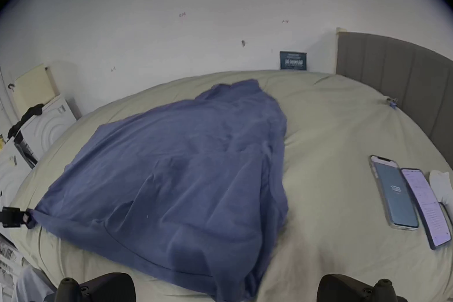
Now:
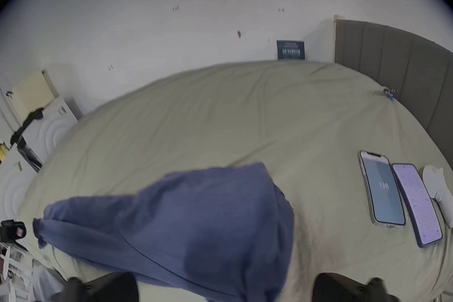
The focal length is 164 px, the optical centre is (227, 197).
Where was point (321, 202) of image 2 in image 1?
[336, 205]
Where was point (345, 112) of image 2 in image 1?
[351, 119]
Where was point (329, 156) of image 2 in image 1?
[340, 159]
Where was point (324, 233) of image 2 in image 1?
[341, 239]
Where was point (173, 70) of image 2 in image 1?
[175, 75]
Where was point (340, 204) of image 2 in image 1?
[355, 208]
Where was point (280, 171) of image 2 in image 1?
[291, 173]
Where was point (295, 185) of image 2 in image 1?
[308, 187]
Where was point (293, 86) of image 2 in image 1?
[298, 93]
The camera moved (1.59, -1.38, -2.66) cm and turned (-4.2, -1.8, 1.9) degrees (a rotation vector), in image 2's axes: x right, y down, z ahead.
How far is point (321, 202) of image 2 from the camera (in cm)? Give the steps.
In image 1: (336, 205)
Lens distortion: too large to triangulate
Estimated depth ≈ 20.8 cm
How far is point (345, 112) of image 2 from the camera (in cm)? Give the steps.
In image 1: (351, 119)
Lens distortion: too large to triangulate
Estimated depth ≈ 29.2 cm
